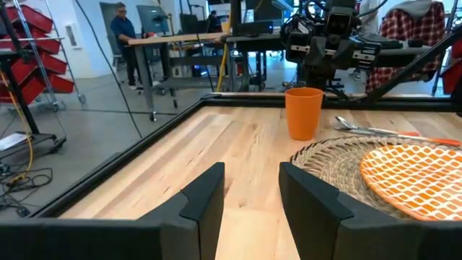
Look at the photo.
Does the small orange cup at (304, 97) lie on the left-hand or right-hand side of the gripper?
Right
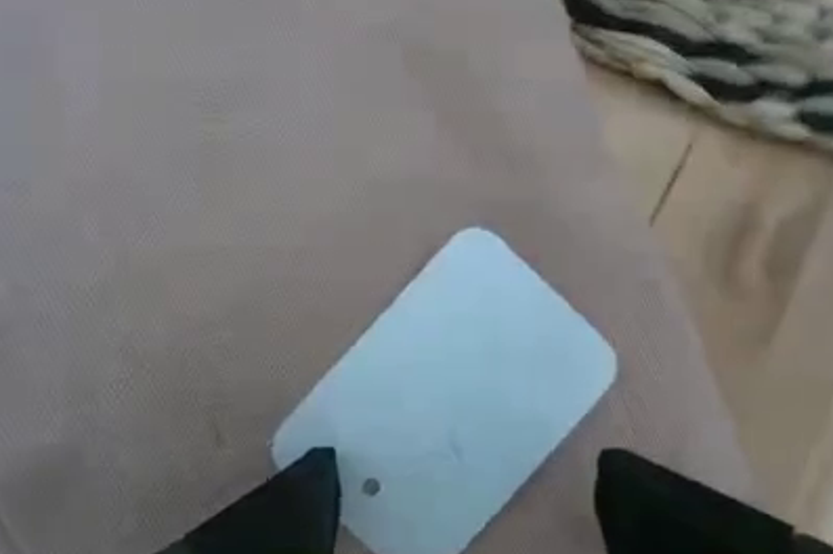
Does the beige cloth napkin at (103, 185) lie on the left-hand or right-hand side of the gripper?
Left
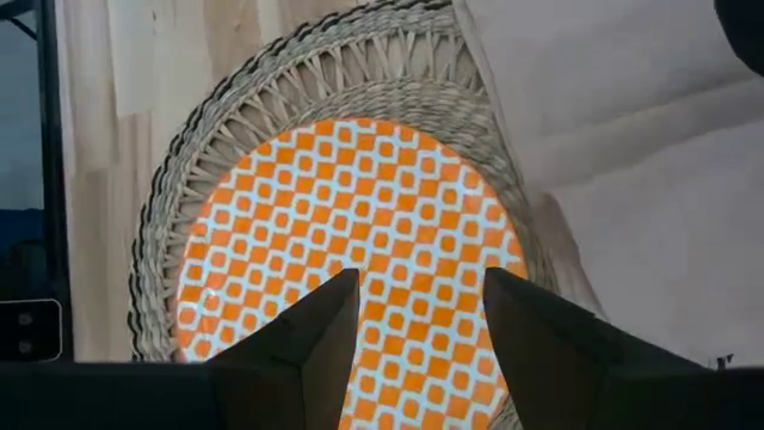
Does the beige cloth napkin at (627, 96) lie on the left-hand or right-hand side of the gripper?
Right
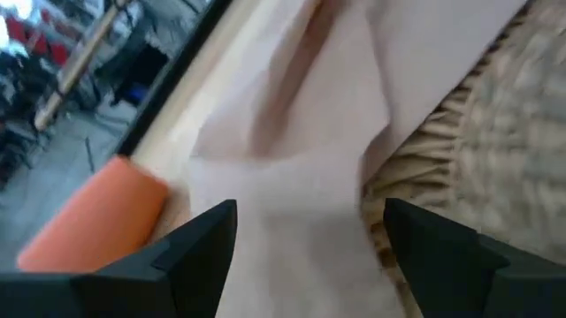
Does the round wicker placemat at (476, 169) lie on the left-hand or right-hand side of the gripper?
Right
